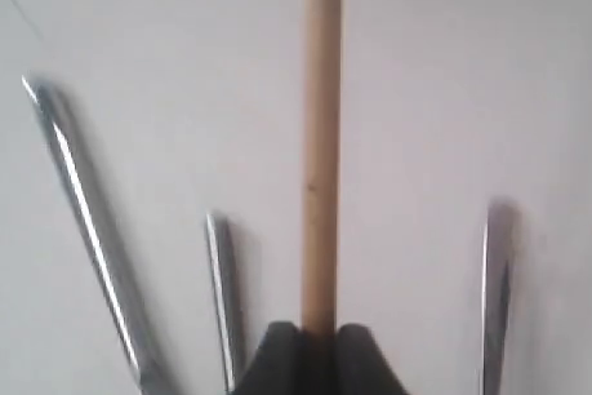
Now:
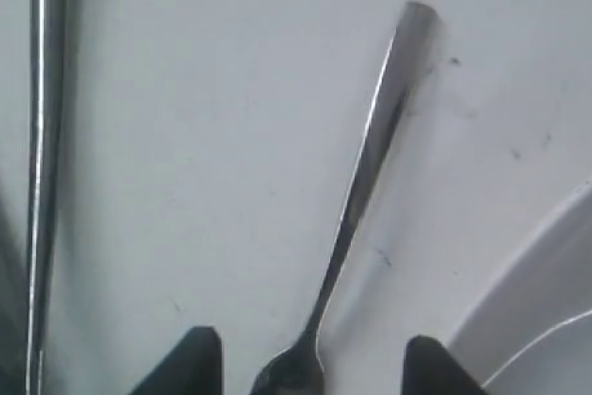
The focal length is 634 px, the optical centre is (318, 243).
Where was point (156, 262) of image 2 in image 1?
out of view
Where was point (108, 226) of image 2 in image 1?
out of view
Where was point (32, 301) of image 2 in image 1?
out of view
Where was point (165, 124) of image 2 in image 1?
hidden
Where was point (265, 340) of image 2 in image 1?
out of view
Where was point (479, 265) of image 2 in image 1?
out of view
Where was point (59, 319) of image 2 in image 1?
out of view
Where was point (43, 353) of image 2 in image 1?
out of view
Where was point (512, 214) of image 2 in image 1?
out of view
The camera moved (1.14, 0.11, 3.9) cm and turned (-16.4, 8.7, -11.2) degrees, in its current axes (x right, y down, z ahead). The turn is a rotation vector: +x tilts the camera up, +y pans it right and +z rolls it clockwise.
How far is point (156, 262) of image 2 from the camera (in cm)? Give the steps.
Match in image 1: out of view, so can't triangulate
Estimated depth ≈ 19.0 cm
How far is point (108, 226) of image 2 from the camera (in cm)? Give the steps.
Match in image 1: out of view, so can't triangulate
Estimated depth ≈ 18.7 cm
